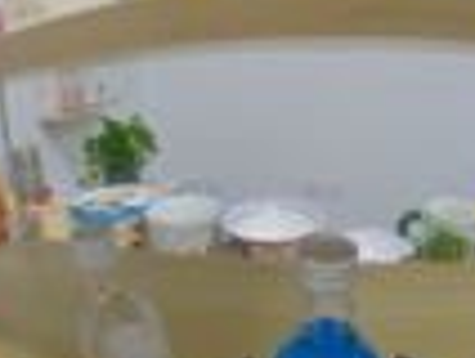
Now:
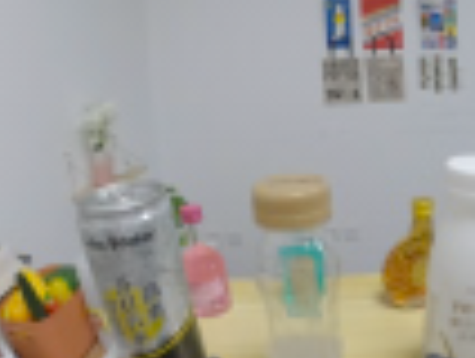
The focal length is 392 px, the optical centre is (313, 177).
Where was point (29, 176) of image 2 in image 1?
out of view
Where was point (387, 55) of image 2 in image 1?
hidden
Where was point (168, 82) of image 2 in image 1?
hidden
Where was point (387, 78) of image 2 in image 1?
hidden
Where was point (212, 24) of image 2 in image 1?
out of view
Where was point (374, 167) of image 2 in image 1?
[360, 120]
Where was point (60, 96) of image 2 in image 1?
hidden
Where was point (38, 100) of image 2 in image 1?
hidden
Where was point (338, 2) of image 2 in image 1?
out of view
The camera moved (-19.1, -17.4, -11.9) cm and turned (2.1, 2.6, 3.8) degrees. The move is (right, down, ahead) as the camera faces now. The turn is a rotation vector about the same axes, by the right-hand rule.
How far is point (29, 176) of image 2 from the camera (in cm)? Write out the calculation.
In image 1: out of view, so can't triangulate
Depth by eye ≈ 100.4 cm
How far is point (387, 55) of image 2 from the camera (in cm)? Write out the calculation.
In image 1: hidden, so can't triangulate
Depth by eye ≈ 190.2 cm
